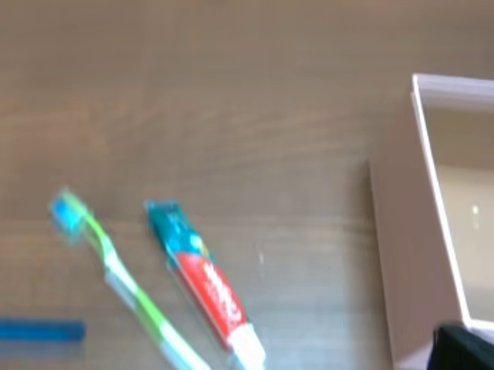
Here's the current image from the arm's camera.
Measure the sideways offset of the toothpaste tube from the jaws. (Unit: m)
Left by 0.011 meters.
Would the gripper still be short of the toothpaste tube after advancing 0.1 meters in the direction it points?
Yes.
